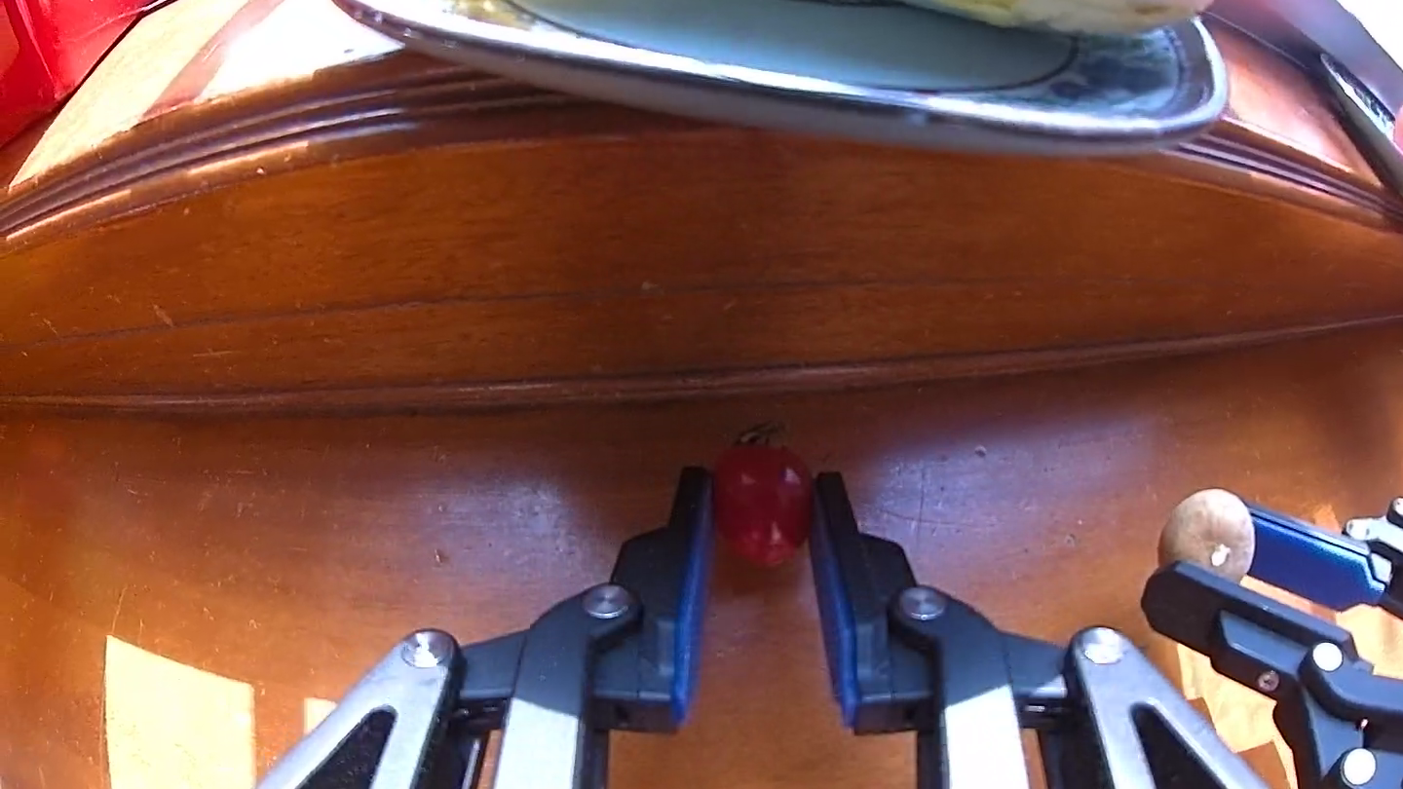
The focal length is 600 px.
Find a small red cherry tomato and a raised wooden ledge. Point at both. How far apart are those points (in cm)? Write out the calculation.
Small red cherry tomato: pixel (763, 514), depth ≈ 11.1 cm
Raised wooden ledge: pixel (683, 215), depth ≈ 10.7 cm
Gap across the image ≈ 5.8 cm
Depth gap = 11.1 - 10.7 = 0.4 cm
Total distance = sqrt(gap across the image^2 + depth gap^2) = sqrt(5.8^2 + 0.4^2) = 5.8 cm
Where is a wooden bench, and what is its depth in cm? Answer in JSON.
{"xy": [975, 498], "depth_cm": 15.2}
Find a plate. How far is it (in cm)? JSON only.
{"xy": [780, 98], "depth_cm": 4.4}
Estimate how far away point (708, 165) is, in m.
0.097
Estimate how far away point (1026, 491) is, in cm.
15.5
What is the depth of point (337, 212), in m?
0.090
